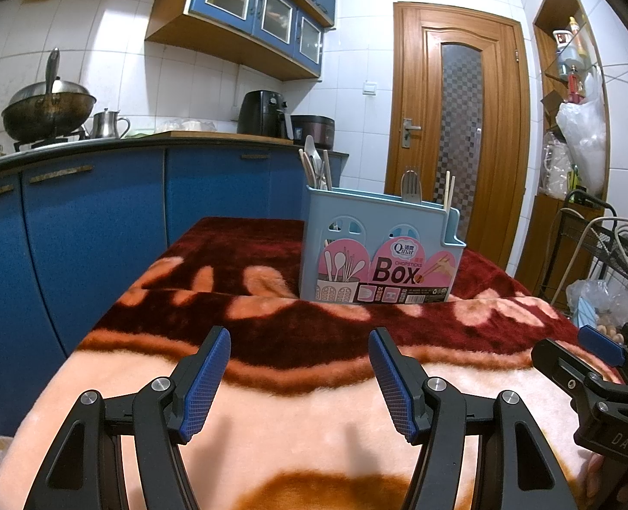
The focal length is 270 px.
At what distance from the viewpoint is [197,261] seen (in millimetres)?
336

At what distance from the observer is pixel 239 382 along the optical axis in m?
0.16

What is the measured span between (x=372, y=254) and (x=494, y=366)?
0.531 feet

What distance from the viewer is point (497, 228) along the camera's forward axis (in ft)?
4.27

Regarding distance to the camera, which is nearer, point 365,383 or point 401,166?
point 365,383

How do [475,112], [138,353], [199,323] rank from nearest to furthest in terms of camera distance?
[138,353] → [199,323] → [475,112]

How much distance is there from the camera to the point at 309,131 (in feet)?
4.58

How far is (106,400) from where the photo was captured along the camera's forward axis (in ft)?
0.20

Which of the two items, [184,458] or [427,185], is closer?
[184,458]

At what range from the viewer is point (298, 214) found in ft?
4.19

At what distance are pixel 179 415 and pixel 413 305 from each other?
0.26 meters

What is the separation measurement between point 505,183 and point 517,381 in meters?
1.50

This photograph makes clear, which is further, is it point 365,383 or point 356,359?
point 356,359

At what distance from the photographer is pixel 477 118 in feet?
3.86

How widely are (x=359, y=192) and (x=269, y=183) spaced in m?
0.77

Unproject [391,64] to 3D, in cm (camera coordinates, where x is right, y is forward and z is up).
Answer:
(48.6, 128.6, 116.6)

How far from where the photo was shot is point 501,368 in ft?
0.57

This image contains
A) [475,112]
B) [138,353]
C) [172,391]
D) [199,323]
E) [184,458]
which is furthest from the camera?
[475,112]

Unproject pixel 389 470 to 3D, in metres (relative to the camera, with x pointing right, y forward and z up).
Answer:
(0.042, 0.104, -0.115)

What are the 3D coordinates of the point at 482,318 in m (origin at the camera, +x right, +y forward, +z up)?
(0.193, 0.255, -0.070)

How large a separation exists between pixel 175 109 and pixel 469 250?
1.28m

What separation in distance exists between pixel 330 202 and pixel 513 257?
5.144 ft

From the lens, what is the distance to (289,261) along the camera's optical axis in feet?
1.20
